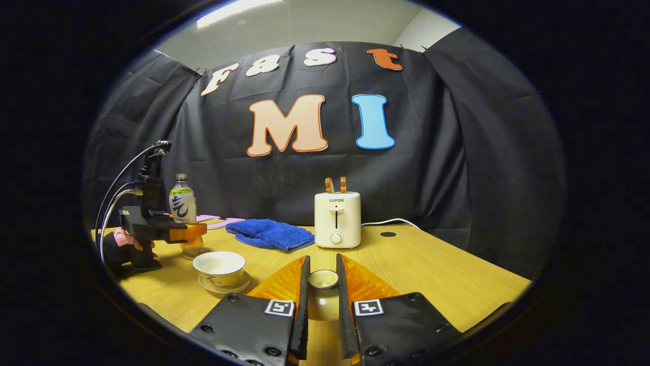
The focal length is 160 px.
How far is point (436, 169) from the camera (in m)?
0.604
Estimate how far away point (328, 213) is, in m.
0.439
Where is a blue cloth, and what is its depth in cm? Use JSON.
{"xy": [267, 234], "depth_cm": 47.2}
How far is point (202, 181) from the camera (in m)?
0.812
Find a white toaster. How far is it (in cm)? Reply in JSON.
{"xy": [337, 206], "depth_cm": 43.1}
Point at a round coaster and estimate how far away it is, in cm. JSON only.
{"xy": [220, 290], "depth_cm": 16.4}
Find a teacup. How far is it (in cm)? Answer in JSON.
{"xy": [220, 265], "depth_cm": 20.7}
